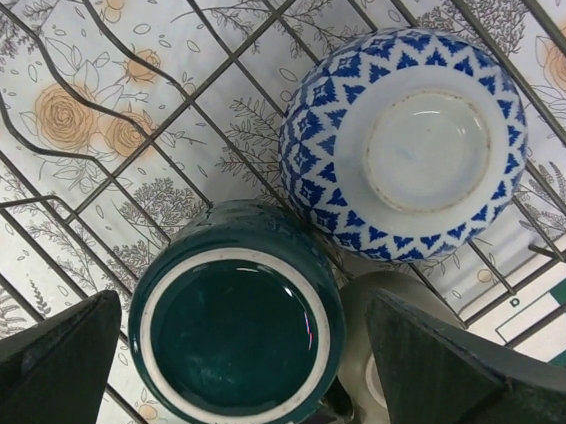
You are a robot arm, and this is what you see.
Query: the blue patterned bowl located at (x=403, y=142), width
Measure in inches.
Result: ~4.1 inches
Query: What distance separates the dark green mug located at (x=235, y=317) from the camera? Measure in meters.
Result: ~0.159 meters
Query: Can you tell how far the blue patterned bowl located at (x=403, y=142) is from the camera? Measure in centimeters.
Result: ~16.5 centimeters
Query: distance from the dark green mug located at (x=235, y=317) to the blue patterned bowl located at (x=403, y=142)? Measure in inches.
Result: ~3.6 inches
